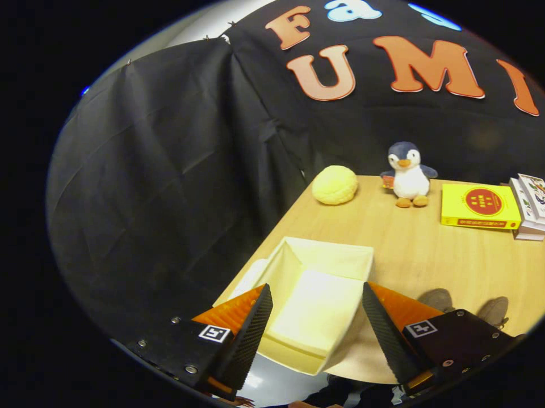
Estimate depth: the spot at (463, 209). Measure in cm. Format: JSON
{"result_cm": 30.6}

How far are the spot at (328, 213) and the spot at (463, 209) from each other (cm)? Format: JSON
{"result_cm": 46.9}

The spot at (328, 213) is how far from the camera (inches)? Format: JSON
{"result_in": 26.0}

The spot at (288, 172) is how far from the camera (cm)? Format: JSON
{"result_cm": 116.5}

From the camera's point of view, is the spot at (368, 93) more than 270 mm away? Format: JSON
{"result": true}

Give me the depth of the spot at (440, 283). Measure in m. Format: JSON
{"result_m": 0.252}

